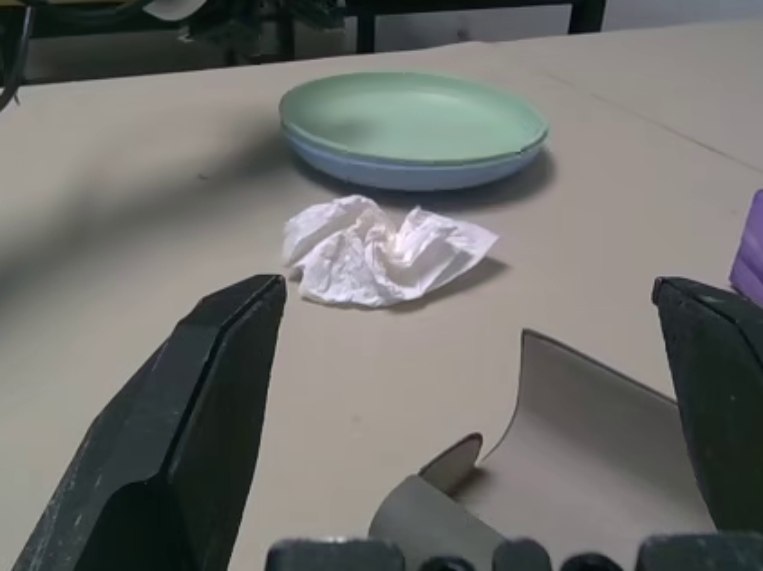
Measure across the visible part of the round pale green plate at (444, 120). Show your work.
Actual span ≈ 18.8 cm
Edge pixels: (280, 112), (546, 125)
Span in the image = √((546 − 280)² + (125 − 112)²) = 266 px
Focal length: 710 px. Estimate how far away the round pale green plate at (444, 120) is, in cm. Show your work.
Distance from the camera = focal length × actual span / span in the image = 710 × 18.8 / 266 = 50.2 cm
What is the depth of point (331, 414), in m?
0.28
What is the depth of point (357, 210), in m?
0.35
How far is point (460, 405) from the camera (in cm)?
29.1
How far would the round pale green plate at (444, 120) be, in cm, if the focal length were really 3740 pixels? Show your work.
Distance from the camera = focal length × actual span / span in the image = 3740 × 18.8 / 266 = 264.3 cm
